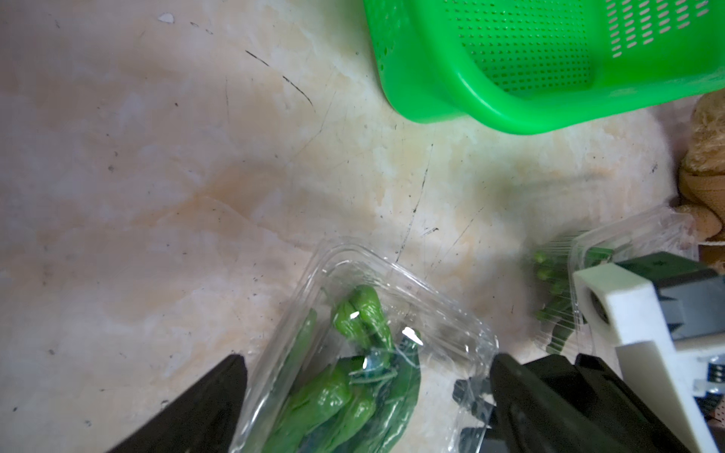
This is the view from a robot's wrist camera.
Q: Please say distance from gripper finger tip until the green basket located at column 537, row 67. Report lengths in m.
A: Around 0.317 metres to the green basket.
